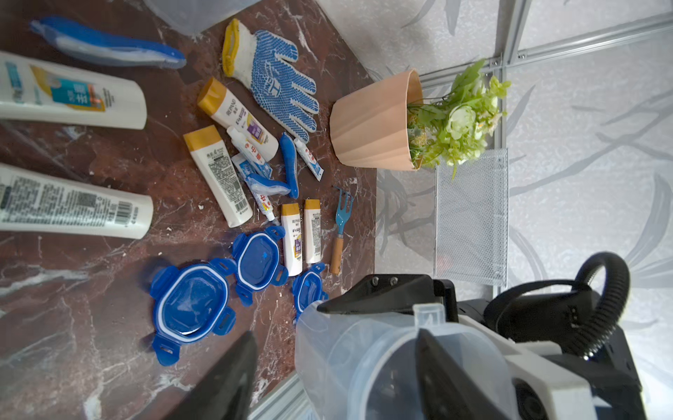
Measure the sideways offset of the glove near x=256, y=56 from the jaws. 0.117 metres to the left
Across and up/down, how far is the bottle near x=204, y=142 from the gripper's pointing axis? 0.151 metres to the left; 0.029 metres up
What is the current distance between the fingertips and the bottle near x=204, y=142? 0.264 metres
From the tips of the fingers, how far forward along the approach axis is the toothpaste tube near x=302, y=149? 0.379 metres
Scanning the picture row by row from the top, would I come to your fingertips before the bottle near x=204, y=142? no
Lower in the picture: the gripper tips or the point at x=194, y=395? the point at x=194, y=395
